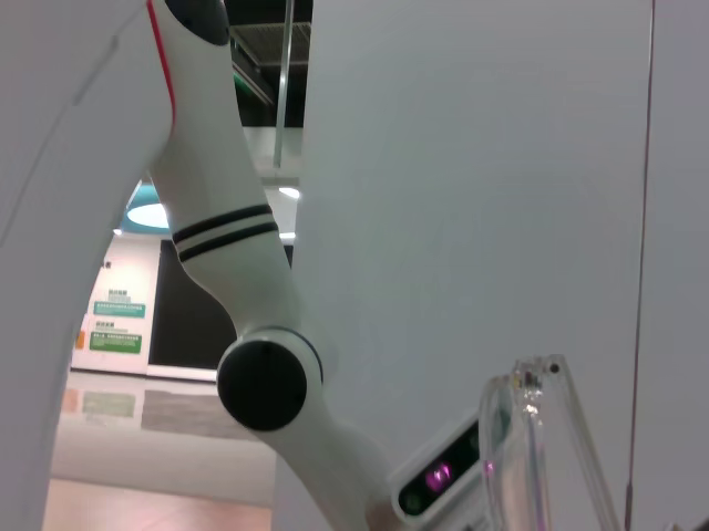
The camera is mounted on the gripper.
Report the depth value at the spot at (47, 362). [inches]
about 11.7 inches
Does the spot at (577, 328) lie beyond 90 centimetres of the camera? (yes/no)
no
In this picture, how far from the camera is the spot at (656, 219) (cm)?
about 69.4 centimetres
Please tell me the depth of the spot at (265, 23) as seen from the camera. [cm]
about 349.8 centimetres
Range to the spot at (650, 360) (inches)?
about 27.1 inches
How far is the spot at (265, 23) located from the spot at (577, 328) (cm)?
about 317.4 centimetres
